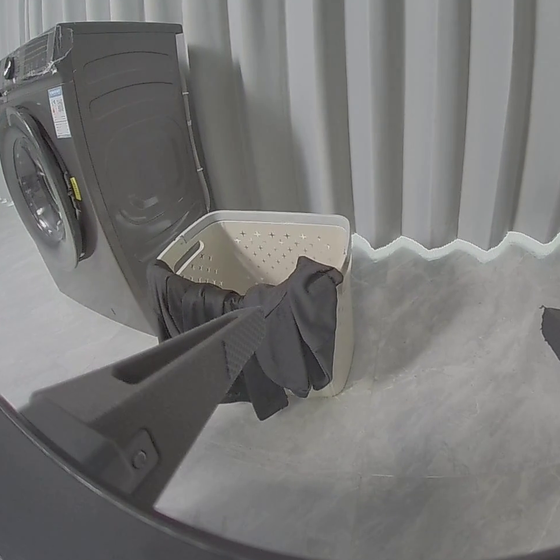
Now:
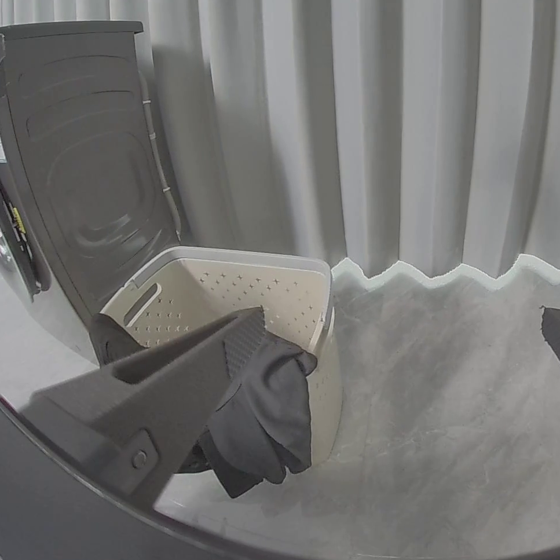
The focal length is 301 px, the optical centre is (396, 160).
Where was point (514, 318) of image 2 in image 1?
[502, 282]
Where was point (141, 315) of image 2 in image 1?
[187, 266]
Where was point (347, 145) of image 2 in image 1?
[357, 132]
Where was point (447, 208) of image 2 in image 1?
[443, 186]
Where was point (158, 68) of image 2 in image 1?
[193, 65]
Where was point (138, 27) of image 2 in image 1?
[178, 29]
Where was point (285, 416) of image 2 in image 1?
[318, 319]
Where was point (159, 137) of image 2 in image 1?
[193, 125]
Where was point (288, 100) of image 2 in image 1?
[308, 93]
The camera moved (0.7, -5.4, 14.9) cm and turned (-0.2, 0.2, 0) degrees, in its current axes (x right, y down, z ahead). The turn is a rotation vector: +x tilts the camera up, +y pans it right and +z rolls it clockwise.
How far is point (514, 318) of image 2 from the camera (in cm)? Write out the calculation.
Match in image 1: (502, 282)
Lens distortion: too large to triangulate
Depth ≈ 76.4 cm
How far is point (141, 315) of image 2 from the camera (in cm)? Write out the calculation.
Match in image 1: (187, 266)
Lens distortion: too large to triangulate
Depth ≈ 40.7 cm
